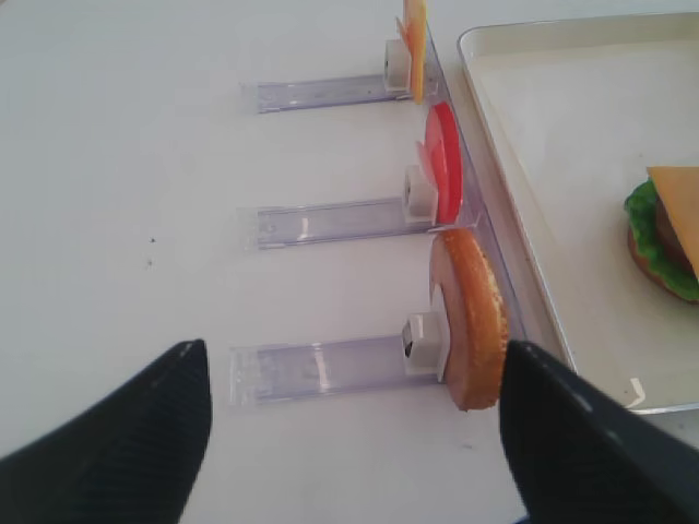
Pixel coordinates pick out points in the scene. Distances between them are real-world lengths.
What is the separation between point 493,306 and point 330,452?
131 mm

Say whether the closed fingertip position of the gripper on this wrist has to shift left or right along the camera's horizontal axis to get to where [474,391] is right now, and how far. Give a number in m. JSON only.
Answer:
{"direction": "right", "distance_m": 0.058}

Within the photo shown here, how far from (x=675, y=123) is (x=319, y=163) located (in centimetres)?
29.7

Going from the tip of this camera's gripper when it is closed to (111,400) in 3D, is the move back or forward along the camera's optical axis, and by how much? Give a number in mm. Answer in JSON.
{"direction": "back", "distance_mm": 31}

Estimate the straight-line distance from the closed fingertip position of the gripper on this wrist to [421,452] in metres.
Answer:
0.206

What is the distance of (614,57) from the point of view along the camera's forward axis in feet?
1.649

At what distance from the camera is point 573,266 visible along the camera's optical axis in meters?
0.372

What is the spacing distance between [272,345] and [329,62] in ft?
0.964

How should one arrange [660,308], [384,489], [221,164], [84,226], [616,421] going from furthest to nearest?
1. [221,164]
2. [84,226]
3. [660,308]
4. [384,489]
5. [616,421]

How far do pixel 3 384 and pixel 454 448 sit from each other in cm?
27.5

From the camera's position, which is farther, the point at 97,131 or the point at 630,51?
the point at 630,51

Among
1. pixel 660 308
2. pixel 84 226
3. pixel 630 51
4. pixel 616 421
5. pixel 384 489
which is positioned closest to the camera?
pixel 616 421

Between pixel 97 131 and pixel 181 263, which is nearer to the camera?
pixel 181 263

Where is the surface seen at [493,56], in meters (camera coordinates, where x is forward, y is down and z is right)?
(0.513, -0.174, 0.135)

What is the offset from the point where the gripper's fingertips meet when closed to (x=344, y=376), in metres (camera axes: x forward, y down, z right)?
(0.207, 0.056, -0.005)

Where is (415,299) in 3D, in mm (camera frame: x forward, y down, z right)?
(359, 41, 43)

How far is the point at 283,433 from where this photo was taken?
0.309 m

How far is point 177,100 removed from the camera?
0.487 m

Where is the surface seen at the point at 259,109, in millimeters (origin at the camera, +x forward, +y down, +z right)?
(478, -115, -82)

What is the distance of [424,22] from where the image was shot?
0.412 meters

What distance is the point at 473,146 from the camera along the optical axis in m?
0.442

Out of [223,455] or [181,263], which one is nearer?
[223,455]

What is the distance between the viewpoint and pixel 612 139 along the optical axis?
44.1cm

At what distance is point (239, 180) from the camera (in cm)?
42.8

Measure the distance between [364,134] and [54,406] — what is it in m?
0.298

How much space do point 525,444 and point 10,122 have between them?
0.519m

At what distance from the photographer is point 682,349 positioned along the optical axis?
33.4cm
